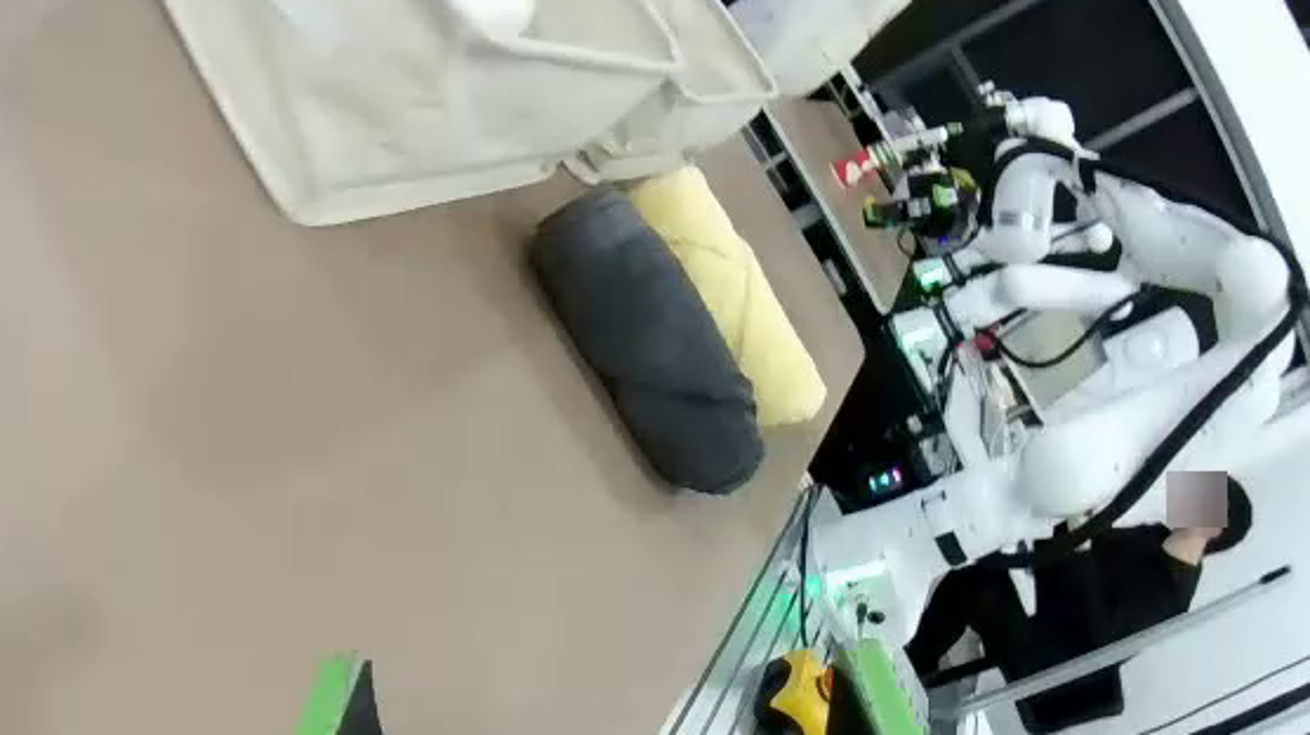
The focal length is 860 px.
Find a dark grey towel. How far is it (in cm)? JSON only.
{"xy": [627, 305], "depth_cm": 51.1}
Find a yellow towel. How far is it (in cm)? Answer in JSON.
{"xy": [675, 201], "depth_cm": 64.8}
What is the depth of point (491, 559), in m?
0.406
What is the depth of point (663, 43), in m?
0.546
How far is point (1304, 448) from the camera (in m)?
2.840
